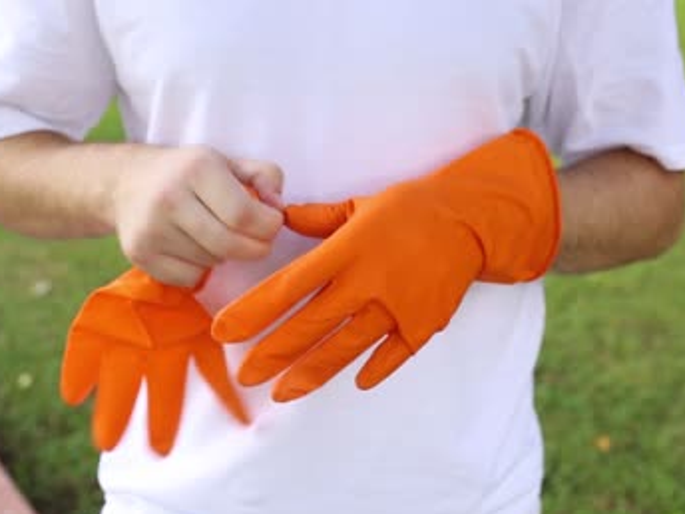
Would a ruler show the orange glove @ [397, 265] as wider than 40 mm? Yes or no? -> Yes
